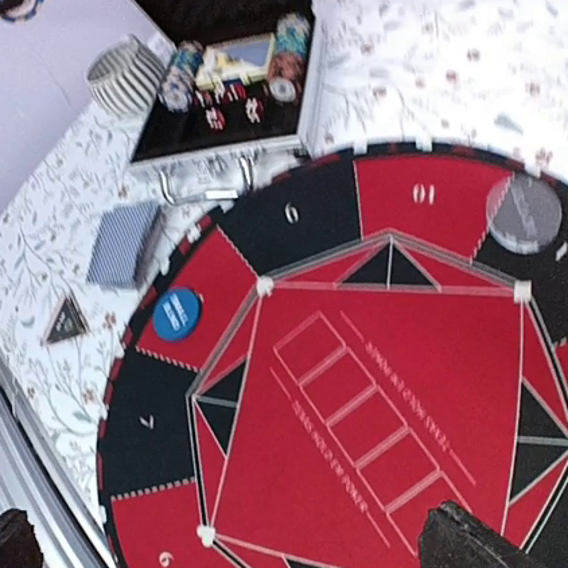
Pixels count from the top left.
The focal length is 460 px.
If I poke the blue button located at (x=178, y=308) on its left side, will it slide toward the centre of the photo? -> yes
From the camera's view, to sweep the blue button located at (x=178, y=308) away from the gripper, do you sweep to the right? -> no
Is a left pan the correct fix for the case located at (x=197, y=163) being off-centre? -> yes
